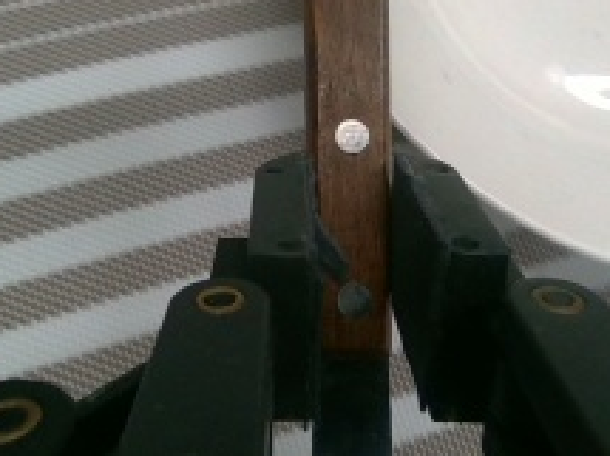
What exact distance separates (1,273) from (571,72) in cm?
17.5

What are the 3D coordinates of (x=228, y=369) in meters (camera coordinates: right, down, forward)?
(-0.008, 0.014, 0.062)

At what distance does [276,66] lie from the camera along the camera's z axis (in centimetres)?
18.3

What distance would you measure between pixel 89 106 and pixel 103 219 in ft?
0.112

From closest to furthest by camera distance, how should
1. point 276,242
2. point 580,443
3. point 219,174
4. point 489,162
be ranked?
point 580,443 < point 276,242 < point 489,162 < point 219,174

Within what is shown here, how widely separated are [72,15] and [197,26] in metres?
0.037

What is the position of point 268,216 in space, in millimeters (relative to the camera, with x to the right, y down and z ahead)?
(-5, -2, 85)

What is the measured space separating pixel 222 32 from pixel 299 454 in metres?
0.121

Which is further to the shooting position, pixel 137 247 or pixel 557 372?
pixel 137 247

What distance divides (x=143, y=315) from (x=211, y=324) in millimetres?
99

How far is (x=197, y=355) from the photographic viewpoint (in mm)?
63

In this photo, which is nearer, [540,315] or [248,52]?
[540,315]

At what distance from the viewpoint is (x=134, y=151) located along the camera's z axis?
0.561 ft

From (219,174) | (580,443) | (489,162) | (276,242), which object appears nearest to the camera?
(580,443)

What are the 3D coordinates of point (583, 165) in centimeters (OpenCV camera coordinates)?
(7.3, -1.7, 16.3)

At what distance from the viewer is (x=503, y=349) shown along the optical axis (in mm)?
75

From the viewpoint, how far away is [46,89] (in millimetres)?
172

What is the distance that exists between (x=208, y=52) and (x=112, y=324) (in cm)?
8.4

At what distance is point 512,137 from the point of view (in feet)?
0.526

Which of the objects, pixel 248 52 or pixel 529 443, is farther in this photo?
pixel 248 52

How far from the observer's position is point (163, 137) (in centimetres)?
17.3

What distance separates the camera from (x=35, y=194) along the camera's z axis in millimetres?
165

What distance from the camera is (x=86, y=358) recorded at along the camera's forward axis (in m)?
0.157
